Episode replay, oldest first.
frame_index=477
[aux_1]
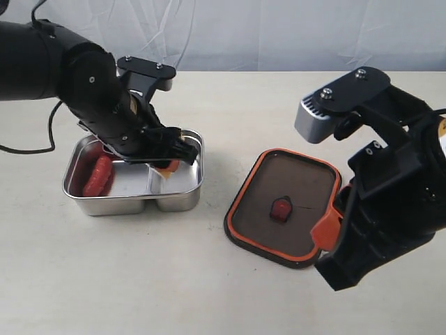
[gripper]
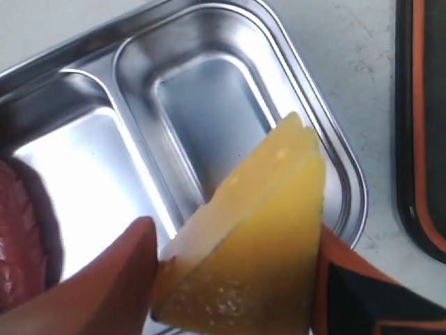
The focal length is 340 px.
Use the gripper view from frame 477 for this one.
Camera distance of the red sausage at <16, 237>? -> 19.5 cm
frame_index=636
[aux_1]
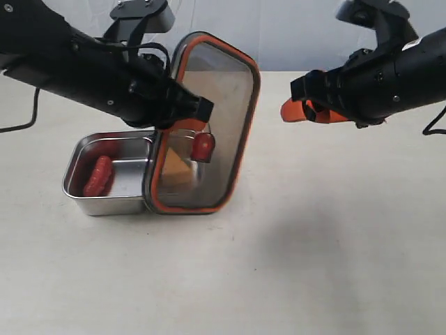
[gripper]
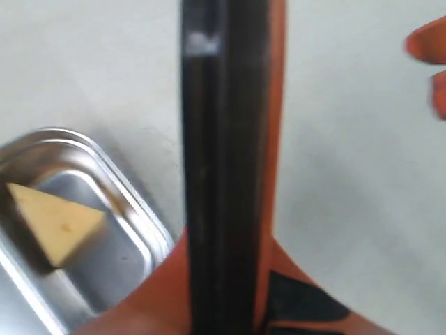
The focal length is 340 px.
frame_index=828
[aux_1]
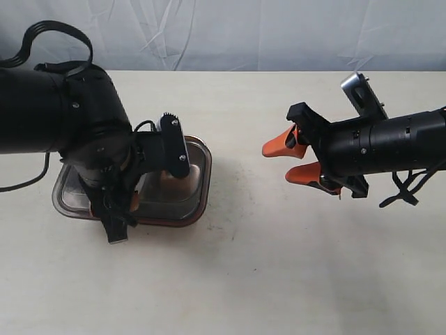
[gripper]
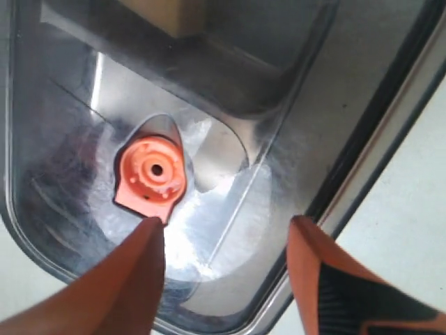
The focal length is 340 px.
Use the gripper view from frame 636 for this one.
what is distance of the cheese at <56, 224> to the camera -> 25.9 cm
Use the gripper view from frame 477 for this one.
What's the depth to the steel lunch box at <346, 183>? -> 16.4 cm
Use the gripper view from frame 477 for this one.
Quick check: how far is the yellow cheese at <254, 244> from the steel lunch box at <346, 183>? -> 8.6 cm
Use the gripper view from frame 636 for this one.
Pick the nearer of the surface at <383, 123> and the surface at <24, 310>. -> the surface at <24, 310>
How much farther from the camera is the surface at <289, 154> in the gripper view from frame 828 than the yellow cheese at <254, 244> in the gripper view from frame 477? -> 10.4 cm
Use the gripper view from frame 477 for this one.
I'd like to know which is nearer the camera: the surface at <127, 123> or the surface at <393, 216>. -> the surface at <127, 123>
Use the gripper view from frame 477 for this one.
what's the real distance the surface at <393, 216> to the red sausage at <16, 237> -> 22.5 cm
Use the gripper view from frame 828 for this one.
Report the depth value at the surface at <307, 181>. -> 20.0 cm
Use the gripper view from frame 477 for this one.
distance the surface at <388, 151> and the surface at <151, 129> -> 14.9 cm
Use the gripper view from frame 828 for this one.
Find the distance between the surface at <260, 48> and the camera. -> 18.0 cm
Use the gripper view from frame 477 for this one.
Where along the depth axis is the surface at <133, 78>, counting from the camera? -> 19.1 cm
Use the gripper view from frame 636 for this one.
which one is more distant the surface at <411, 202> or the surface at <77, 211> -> the surface at <411, 202>
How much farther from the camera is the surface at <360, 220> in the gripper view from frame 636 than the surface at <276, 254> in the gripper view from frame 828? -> 14.0 cm
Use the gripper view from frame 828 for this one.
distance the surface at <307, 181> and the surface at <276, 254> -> 6.2 cm
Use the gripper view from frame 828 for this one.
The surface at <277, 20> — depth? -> 17.1 cm
